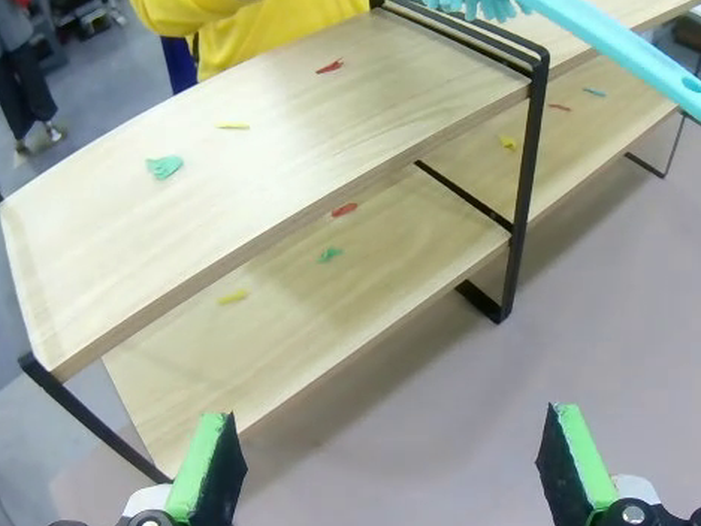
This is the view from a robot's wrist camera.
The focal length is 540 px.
Compared to the surface at (328, 72), how much farther from the lens is the surface at (449, 437)? A rough figure will do. Write numbers in words.
five inches
What's the distance between the surface at (328, 72) and the surface at (513, 411)? A rough figure will do. Write numbers in words.
sixteen inches
What's the spatial distance between the surface at (470, 453) and the surface at (302, 156)? A rough figure will do. Write numbers in words.
fifteen inches
How far does the surface at (513, 411) lie from the point of view of this shot? A rough figure will do. Write numbers in words.
twenty-three inches
Along the viewing direction, how far away is the surface at (470, 453)? A rough figure will do. Write numbers in words.
twenty-two inches
ok so the surface at (302, 156) and the surface at (597, 387), which one is further away from the camera in this shot
the surface at (597, 387)
